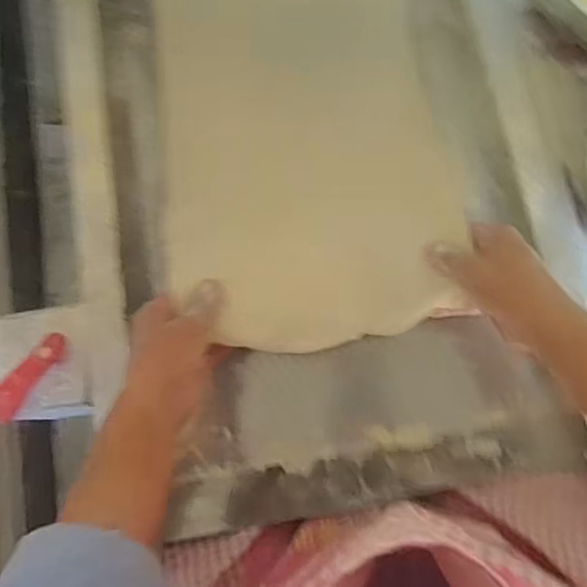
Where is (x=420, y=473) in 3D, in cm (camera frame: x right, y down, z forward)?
(11.1, 14.9, 53.7)

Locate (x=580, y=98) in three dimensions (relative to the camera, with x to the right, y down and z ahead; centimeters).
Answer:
(28.3, -19.3, 54.3)

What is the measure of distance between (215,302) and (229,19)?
300mm

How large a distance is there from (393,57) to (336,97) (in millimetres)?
72

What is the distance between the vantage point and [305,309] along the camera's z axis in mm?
542

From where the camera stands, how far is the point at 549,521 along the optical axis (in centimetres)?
50.5

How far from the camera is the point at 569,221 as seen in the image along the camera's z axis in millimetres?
521

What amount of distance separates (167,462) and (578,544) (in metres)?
0.325

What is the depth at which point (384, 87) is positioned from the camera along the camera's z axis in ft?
1.922

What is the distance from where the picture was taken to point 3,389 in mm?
488

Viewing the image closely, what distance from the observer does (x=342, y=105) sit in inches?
23.46

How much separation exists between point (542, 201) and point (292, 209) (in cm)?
24.1

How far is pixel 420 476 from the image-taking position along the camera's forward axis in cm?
53.6

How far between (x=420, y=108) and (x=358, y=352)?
0.577 metres

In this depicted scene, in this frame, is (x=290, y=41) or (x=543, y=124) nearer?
(x=543, y=124)

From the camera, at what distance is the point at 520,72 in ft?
1.700

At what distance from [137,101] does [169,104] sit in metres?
0.080

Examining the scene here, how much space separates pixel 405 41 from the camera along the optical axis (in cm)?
57.1

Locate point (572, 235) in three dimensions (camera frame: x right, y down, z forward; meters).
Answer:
(0.250, -0.054, 0.516)
